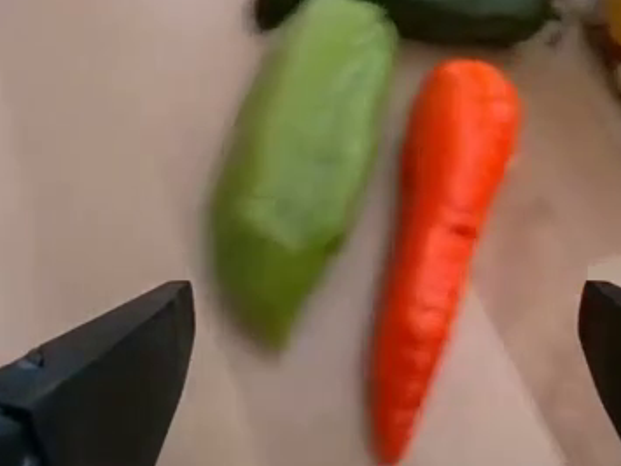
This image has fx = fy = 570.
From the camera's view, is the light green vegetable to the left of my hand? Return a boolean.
true

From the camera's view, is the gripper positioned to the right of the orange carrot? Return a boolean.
false

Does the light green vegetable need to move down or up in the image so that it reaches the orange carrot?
down

